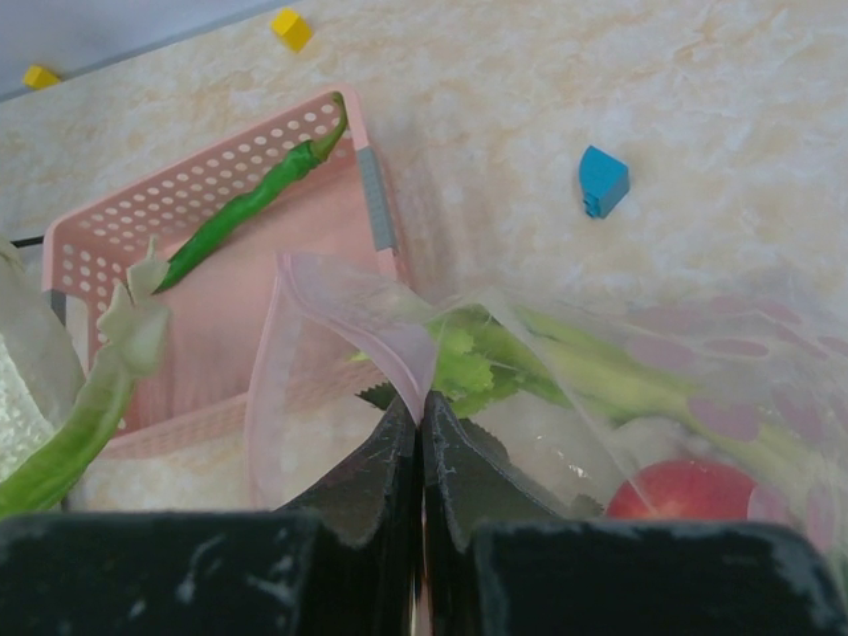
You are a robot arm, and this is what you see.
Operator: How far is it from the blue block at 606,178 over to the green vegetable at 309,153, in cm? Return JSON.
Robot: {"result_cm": 21.8}
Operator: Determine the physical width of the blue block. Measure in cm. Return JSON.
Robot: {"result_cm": 3.3}
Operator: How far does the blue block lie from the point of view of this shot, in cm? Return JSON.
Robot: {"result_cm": 37.9}
